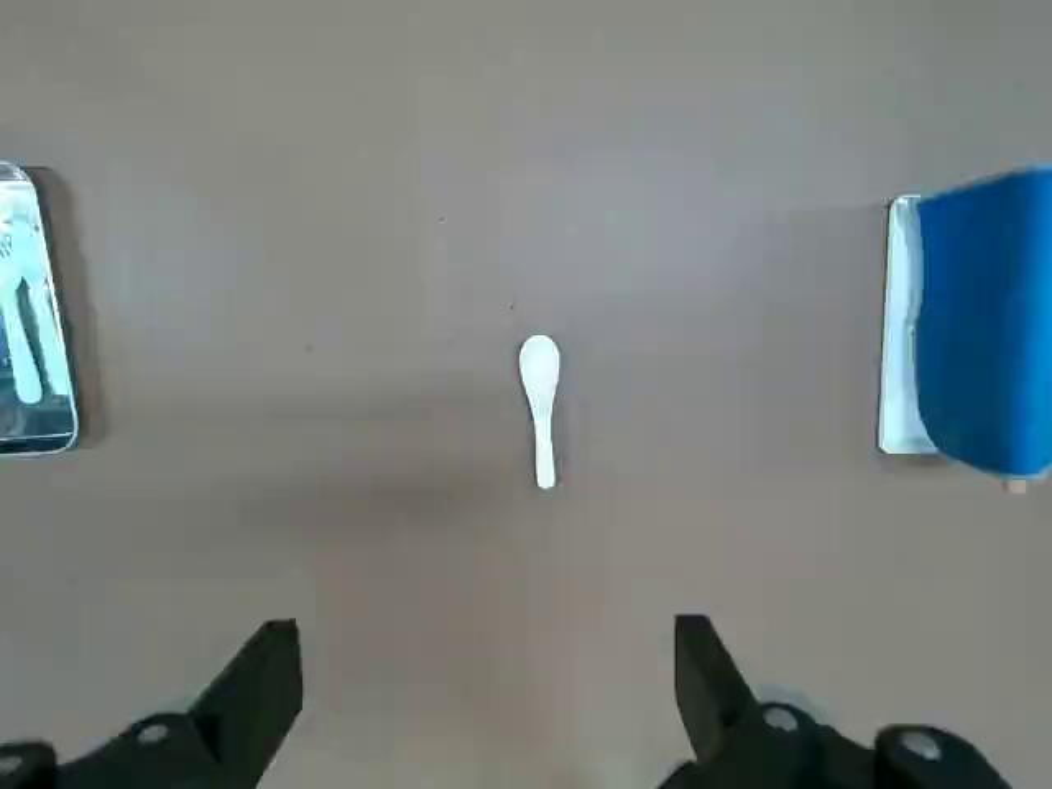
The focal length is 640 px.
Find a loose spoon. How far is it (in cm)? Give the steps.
Location: (541, 410)
Endpoints: (539, 336), (539, 487)
Size in pixels = 487 − 336 = 151 px
Actual size ≈ 14.5 cm
Distance from the camera = focal length × actual size ÷ size in pixels = 640 × 14.5 ÷ 151 = 61.5 cm
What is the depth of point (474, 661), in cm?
64.7
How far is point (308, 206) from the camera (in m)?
0.58
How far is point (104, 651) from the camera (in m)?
0.65
